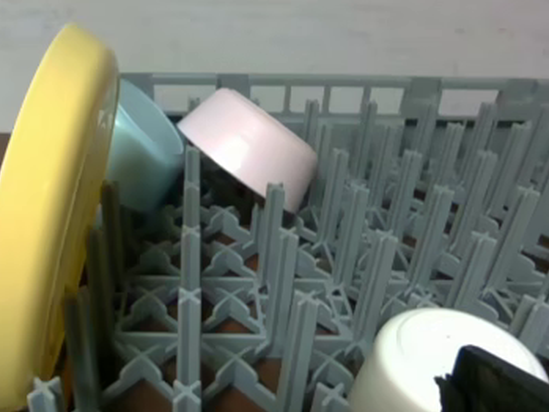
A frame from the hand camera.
Input: Identify the one closer to the camera: pixel (538, 0) or the plate at (41, 219).
Output: plate at (41, 219)
Input: Is pixel (458, 343) nearer to the point the photo was taken from than pixel (376, 147)?
Output: Yes.
Input: What's the depth to pixel (483, 91)? Answer in centimeters.
Output: 57
Input: How far back from the lens is pixel (148, 115)? Answer in centimeters.
Output: 41
